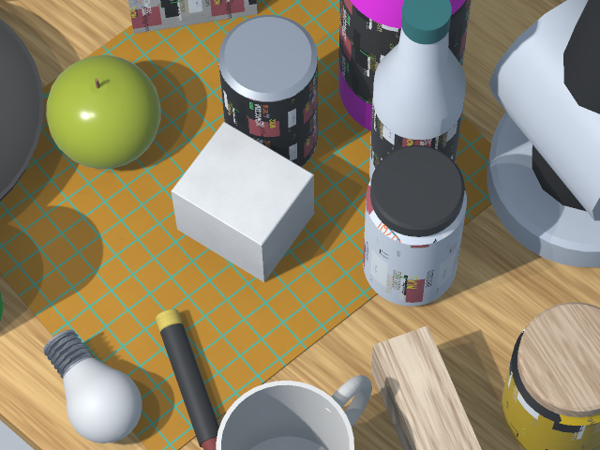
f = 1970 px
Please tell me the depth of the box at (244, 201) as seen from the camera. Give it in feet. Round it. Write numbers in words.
four feet

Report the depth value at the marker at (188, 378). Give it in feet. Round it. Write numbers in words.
four feet

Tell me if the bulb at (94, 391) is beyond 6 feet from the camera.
no

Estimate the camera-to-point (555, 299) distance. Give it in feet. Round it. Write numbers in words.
four feet

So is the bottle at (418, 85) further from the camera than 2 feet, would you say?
yes

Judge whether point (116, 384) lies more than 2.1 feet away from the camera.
yes

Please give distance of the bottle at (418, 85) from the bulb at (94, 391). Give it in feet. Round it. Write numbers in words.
one foot

